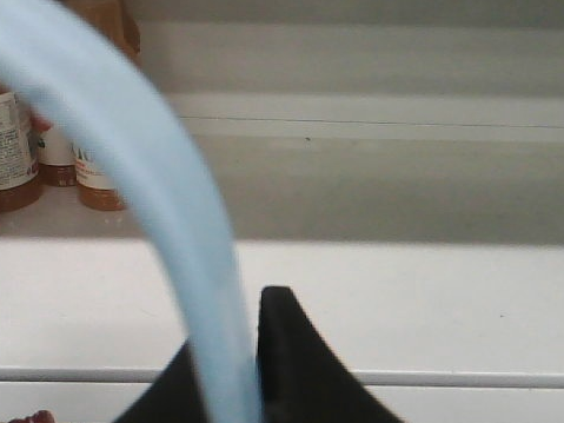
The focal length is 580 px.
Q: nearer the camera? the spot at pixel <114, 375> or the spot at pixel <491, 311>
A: the spot at pixel <114, 375>
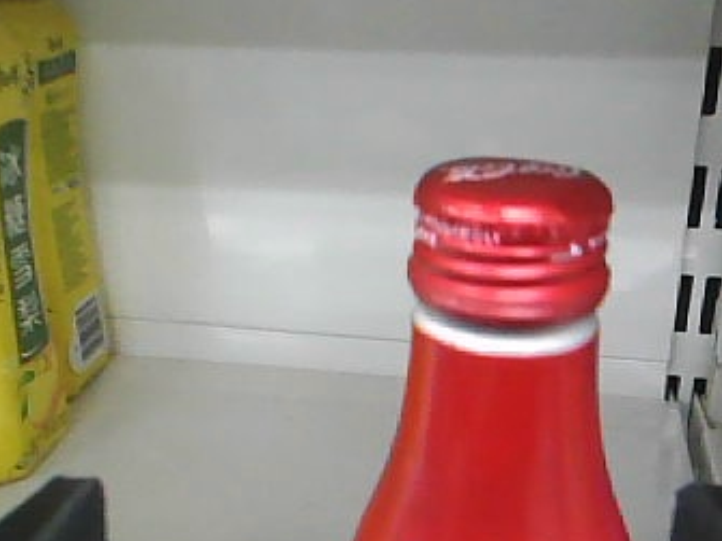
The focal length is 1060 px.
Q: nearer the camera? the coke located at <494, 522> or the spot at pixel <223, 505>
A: the coke located at <494, 522>
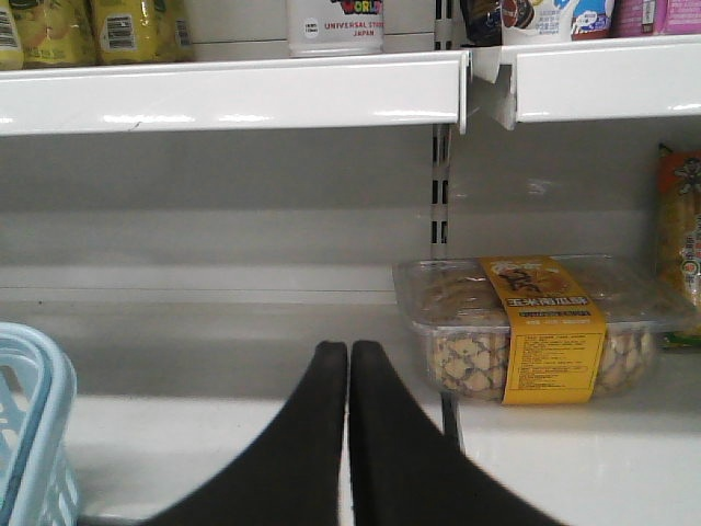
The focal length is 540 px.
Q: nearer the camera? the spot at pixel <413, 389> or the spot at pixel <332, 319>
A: the spot at pixel <413, 389>
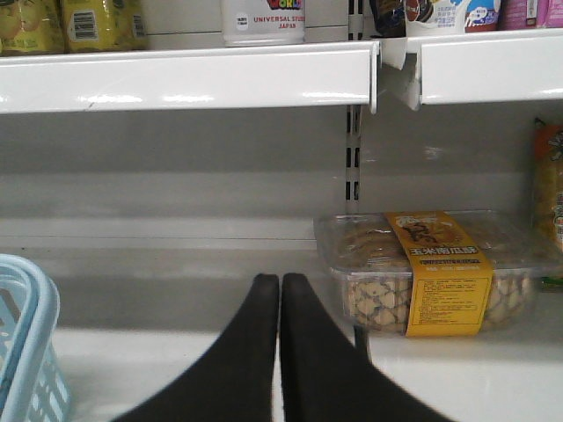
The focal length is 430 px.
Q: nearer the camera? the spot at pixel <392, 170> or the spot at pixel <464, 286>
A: the spot at pixel <464, 286>
